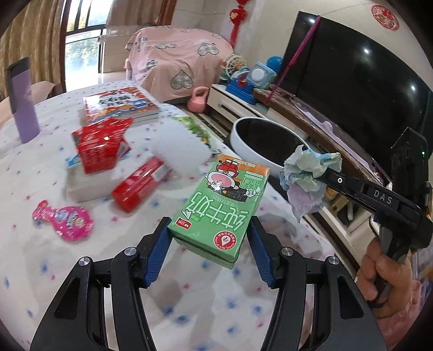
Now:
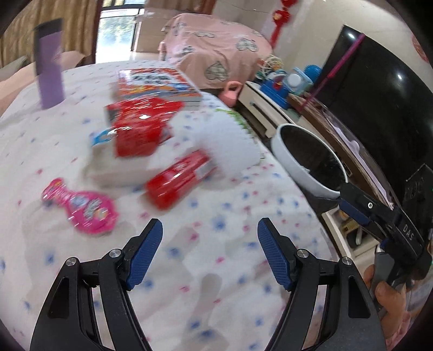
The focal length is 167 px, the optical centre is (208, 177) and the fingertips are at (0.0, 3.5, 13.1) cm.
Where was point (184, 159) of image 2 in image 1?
[141, 166]
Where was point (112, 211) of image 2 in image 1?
[88, 219]
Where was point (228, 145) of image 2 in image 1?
[177, 147]
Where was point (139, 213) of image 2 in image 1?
[110, 218]
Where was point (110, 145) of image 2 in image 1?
[80, 165]
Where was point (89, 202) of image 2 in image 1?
[69, 215]
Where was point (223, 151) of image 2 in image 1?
[173, 153]
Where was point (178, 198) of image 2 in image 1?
[141, 200]
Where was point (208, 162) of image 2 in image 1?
[162, 165]
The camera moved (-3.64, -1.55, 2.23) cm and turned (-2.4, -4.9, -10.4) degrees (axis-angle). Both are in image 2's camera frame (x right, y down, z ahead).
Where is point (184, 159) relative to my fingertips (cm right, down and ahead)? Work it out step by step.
In image 1: (141, 166)
Lens distortion: too large to triangulate
Estimated depth ≈ 18.6 cm
Right of the camera = (x - centre x) × depth / focal length = (184 - 208) × 18.6 / 167 = -2.7 cm
Down from the camera = (y - centre y) × depth / focal length = (159 - 177) × 18.6 / 167 = -2.0 cm
From the fingertips = (right, down, depth) - fingertips = (-2.7, -2.0, 18.6) - (0.0, 3.5, 13.1) = (-2.7, -5.5, 5.5) cm
If I closed now, would that point be between the fingertips? no
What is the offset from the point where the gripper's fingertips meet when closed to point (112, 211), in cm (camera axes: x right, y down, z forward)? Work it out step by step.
In image 1: (88, 219)
Lens distortion: significant, but it mostly cancels in the depth
With the camera's turn undone = (88, 219) rotated by (2.4, 4.9, 10.4) degrees = (105, 190)
Disparity in y = 190 - 211 = -21 px
Pixels from centre = 190 - 177 = 13 px
Depth = (focal length × move down - pixels from centre × move ahead) / disparity = (167 × (-1.55) - 13 × 2.23) / (-21) = (-258.85 - 28.99) / (-21) = -287.84 / (-21) = 13.7 cm
Right of the camera ≈ -9.1 cm
Down from the camera ≈ 3.2 cm
From the fingertips = (right, down, depth) - fingertips = (-9.1, 3.2, 13.7) - (0.0, 3.5, 13.1) = (-9.1, -0.3, 0.6) cm
If I closed now, would that point be between the fingertips? no
